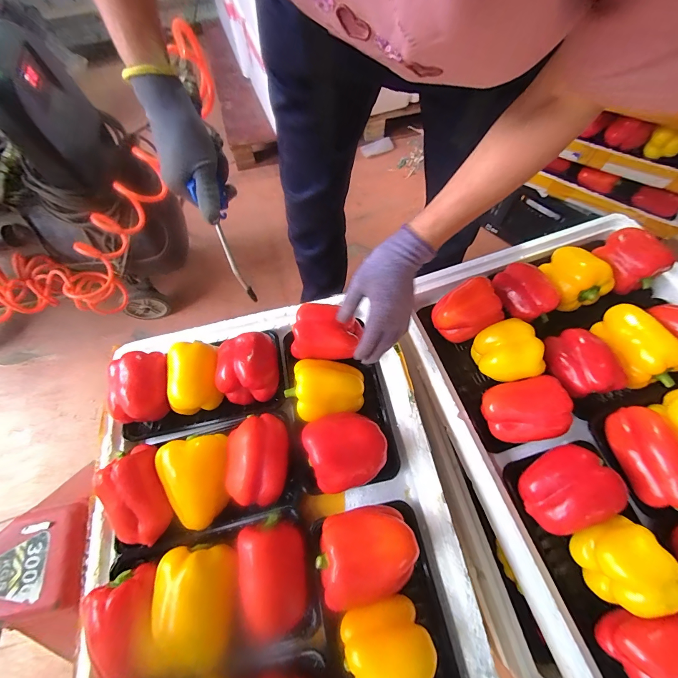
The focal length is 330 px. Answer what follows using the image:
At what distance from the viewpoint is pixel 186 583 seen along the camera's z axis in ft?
1.125

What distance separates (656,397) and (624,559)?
23.3 centimetres

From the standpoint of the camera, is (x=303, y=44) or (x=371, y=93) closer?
(x=303, y=44)

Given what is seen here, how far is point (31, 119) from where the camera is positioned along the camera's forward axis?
55.1 cm

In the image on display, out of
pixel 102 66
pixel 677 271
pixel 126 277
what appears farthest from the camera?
pixel 102 66

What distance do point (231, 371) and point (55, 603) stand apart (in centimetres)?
33.9

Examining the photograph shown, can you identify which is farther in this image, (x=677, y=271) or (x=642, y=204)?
(x=642, y=204)

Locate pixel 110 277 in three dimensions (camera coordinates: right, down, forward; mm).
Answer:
(-470, -127, 668)

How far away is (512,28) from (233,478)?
0.464 metres

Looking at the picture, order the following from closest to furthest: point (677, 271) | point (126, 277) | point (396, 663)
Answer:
point (396, 663) → point (677, 271) → point (126, 277)

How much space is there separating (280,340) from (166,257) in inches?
21.28

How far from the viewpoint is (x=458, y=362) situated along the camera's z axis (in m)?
0.527

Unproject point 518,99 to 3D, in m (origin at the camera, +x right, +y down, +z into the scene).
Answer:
(0.184, -0.245, 0.333)

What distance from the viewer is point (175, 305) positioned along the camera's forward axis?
3.469 feet

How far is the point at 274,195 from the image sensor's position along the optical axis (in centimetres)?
135.2

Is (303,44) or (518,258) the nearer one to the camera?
(303,44)

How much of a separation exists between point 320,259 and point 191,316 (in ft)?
1.759

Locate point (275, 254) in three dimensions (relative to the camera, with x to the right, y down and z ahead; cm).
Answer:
(-22.6, -30.2, 116.1)

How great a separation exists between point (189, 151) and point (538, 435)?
1.737ft

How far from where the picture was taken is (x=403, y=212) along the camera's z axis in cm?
122.2

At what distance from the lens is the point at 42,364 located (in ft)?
3.121

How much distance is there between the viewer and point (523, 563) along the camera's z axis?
389 mm

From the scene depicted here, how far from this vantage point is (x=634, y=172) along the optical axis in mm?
782
